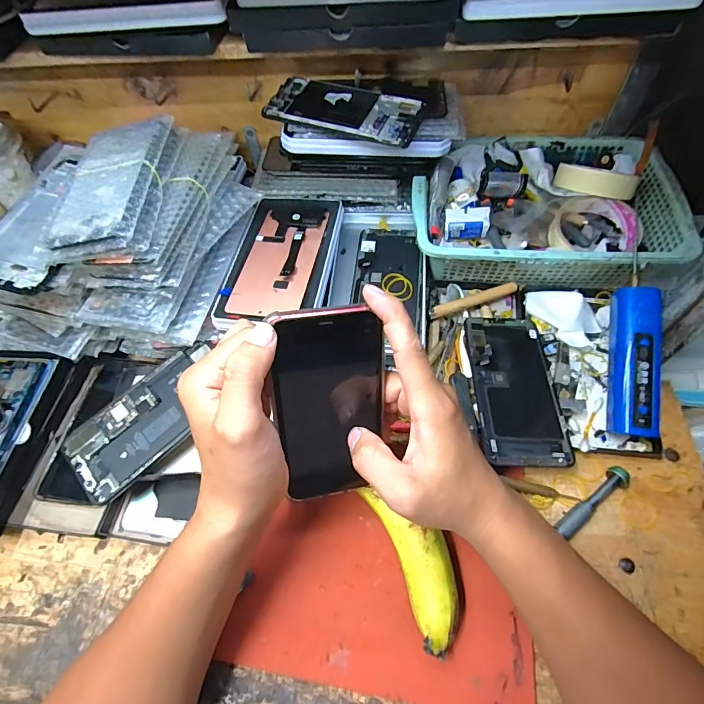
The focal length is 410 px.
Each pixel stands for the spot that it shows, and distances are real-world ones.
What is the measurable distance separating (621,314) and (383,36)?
0.321 metres

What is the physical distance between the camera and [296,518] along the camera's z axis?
347 mm

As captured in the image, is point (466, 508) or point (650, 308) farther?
point (650, 308)

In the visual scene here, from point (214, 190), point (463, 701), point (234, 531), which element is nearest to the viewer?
point (234, 531)

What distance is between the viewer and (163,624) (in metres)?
0.239

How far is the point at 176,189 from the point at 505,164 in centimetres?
36.2

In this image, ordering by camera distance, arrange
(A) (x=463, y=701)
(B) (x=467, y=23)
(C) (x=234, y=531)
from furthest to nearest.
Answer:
1. (B) (x=467, y=23)
2. (A) (x=463, y=701)
3. (C) (x=234, y=531)

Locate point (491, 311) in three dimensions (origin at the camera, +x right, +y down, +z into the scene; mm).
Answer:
(150, -44, 440)

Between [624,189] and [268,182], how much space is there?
387 millimetres

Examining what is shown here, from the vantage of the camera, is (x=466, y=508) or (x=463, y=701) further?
(x=463, y=701)

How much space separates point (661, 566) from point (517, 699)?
149mm

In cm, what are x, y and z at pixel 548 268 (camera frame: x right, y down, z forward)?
(20.1, -8.6, 41.9)

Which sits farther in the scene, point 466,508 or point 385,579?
point 385,579

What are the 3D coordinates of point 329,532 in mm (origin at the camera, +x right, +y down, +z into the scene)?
(-19, 151, 342)

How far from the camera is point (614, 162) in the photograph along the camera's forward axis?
47.3 centimetres

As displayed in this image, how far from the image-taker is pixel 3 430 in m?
0.367

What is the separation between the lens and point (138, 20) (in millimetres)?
345

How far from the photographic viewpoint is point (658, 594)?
30.6cm

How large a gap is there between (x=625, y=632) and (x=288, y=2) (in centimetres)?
50.5

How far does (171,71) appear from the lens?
0.455 metres

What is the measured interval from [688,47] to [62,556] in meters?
0.738

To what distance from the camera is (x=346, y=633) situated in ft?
0.996

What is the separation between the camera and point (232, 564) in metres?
0.251
